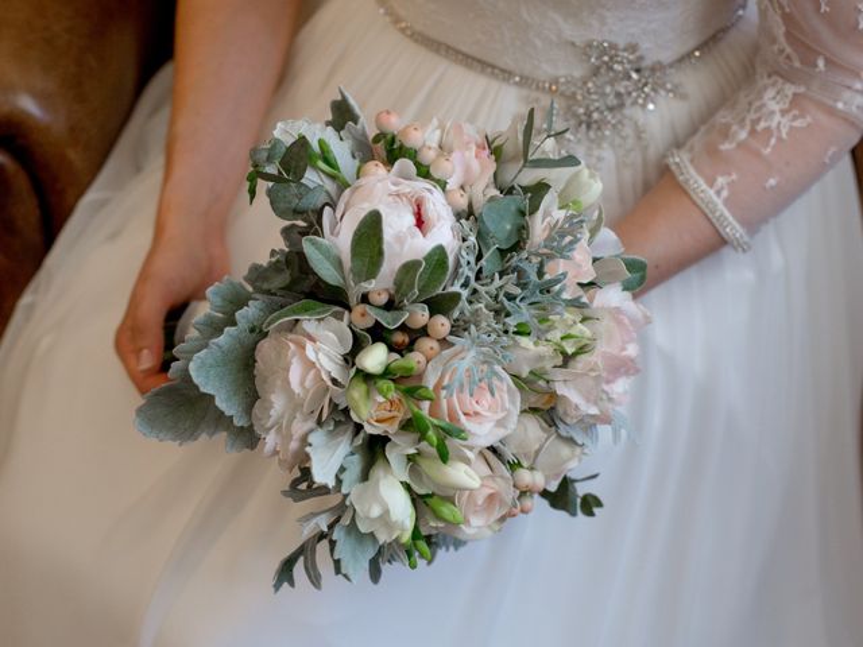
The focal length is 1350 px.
From the image, the width of the bridal bouquet is estimated at 11.4 in.
